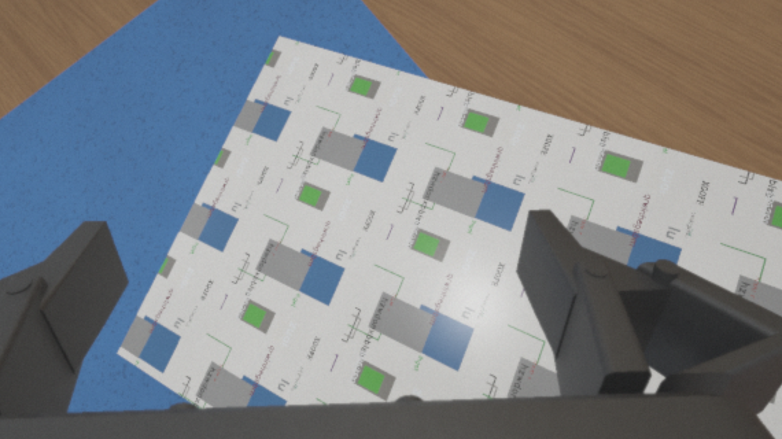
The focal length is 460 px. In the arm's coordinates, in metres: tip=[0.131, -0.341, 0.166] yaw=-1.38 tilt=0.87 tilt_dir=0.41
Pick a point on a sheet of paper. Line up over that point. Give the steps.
Sheet of paper: at (420, 238)
Going straight down, the gripper lands at: (400, 276)
Gap right in the image: about 0.012 m
Gap up in the image: about 0.018 m
Image right, in the arm's axes = (cos(yaw), sin(yaw)) = (cos(-1.38), sin(-1.38)) = (0.190, -0.982)
Image up, in the arm's axes = (-sin(yaw), cos(yaw)) = (0.982, 0.190)
Move = gap right * image right + gap up * image up = 0.012 * (0.190, -0.982) + 0.018 * (0.982, 0.190) = (0.020, -0.008) m
New position = tip + move = (0.131, -0.341) + (0.020, -0.008) = (0.151, -0.349) m
Length of the move = sqrt(0.020^2 + (-0.008)^2) = 0.022 m
Lined up before moving (within 0.02 m)? 0.022 >= 0.02, so no
